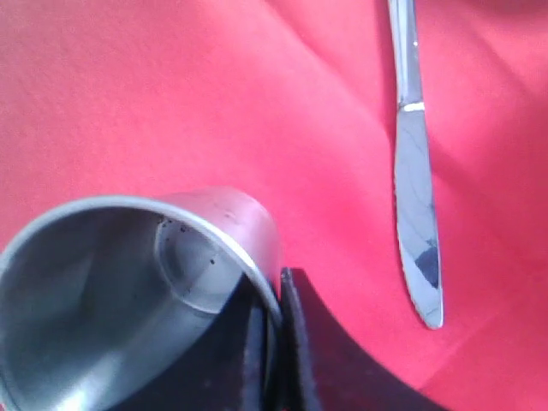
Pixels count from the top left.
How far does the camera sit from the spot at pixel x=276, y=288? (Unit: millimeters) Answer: about 110 millimeters
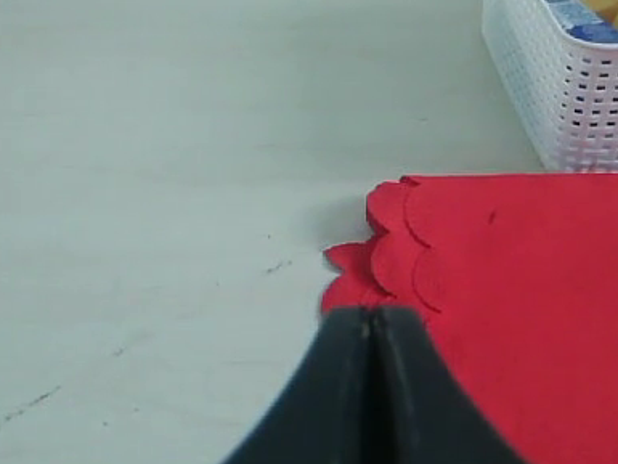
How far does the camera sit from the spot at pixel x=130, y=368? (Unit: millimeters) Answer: about 341 millimeters
